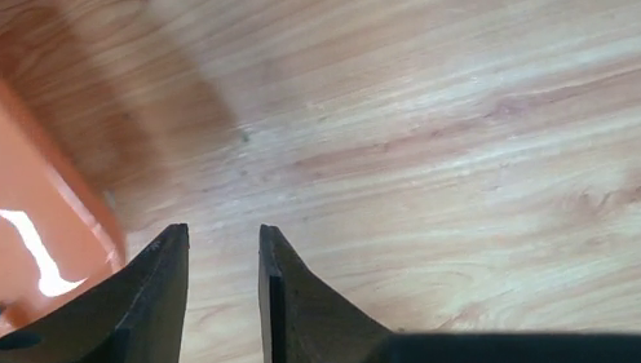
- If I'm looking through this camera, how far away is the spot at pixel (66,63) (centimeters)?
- 27.8 centimeters
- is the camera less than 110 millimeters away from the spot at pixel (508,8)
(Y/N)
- N
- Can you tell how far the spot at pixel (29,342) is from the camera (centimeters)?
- 6.8 centimeters
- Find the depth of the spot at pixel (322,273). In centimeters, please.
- 30.6 centimeters
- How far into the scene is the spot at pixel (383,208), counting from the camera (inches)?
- 11.3 inches
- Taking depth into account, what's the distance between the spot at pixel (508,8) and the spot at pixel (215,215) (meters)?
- 0.174 meters
